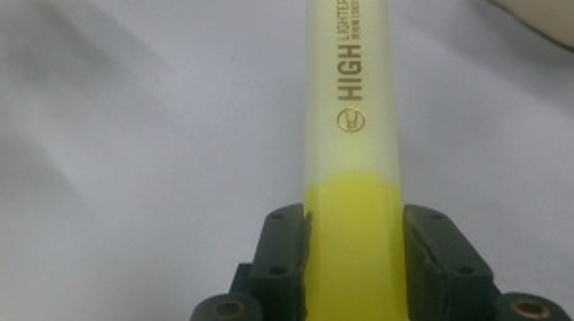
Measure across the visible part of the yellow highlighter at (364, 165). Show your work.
Real size ≈ 1.9 cm
Edges: (306, 165), (397, 165)
Size in the image = 397 − 306 = 91 px
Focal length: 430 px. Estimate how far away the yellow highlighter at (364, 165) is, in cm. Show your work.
Depth = focal length × real size ÷ size in the image = 430 × 1.9 ÷ 91 = 9.0 cm
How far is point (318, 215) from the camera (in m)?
0.085
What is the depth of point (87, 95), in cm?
22.0
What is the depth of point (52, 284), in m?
0.180
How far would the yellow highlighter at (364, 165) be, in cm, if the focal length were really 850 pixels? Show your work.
Depth = focal length × real size ÷ size in the image = 850 × 1.9 ÷ 91 = 17.7 cm
